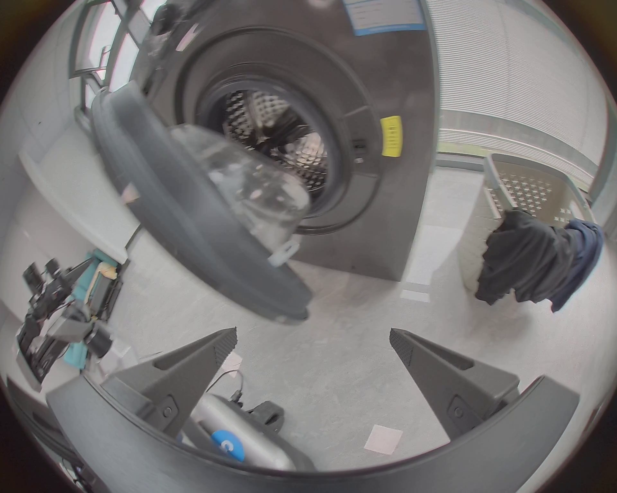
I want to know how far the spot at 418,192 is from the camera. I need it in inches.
8.6 in
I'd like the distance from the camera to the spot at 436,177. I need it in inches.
28.0 in
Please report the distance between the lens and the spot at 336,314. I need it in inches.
21.4 in
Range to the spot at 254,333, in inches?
23.7 in
